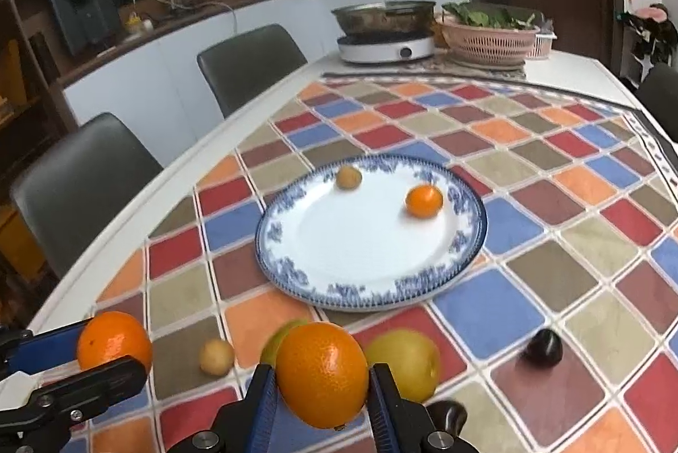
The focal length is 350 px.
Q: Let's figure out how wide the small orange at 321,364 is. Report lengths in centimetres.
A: Just about 2.9 centimetres.
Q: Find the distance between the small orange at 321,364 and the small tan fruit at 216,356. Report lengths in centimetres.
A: About 15.7 centimetres apart.
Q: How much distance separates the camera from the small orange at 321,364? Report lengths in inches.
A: About 4.1 inches from the camera.
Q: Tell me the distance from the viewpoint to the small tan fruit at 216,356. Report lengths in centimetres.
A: It's roughly 24.0 centimetres from the lens.
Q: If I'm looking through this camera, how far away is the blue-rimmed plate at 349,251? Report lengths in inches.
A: Approximately 12.2 inches.
